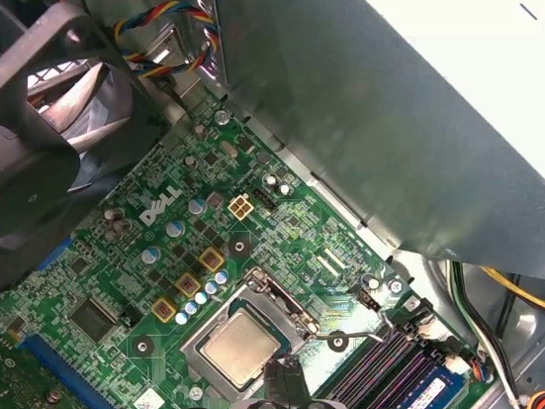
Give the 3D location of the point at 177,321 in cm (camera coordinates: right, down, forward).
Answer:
(-5.0, 6.1, 20.1)

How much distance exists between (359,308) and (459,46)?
166 millimetres

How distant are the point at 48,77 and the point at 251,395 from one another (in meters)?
0.176

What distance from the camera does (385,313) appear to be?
217mm

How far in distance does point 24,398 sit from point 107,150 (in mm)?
117

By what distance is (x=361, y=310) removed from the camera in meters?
0.217

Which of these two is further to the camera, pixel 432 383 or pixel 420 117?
pixel 432 383

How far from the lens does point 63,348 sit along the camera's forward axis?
0.669 ft

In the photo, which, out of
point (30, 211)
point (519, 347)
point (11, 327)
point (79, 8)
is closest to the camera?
point (79, 8)

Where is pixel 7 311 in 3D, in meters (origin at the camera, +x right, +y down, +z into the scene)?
(-0.143, 0.058, 0.202)

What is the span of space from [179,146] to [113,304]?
0.093m

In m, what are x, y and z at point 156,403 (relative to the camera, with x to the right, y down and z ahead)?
(-0.063, 0.108, 0.206)

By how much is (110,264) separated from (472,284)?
0.682ft

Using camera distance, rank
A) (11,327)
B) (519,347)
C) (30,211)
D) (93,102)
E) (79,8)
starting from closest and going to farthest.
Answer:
(79,8) < (30,211) < (93,102) < (11,327) < (519,347)

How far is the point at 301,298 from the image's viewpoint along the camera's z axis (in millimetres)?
215

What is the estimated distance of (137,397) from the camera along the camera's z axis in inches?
8.11

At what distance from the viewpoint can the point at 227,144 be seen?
21.3 cm

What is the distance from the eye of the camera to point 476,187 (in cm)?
10.0

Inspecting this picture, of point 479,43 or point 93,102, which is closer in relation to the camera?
point 479,43

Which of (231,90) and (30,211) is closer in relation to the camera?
(30,211)

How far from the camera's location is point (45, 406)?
17.0cm

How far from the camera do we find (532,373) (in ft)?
0.747

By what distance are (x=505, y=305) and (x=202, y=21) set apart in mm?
223
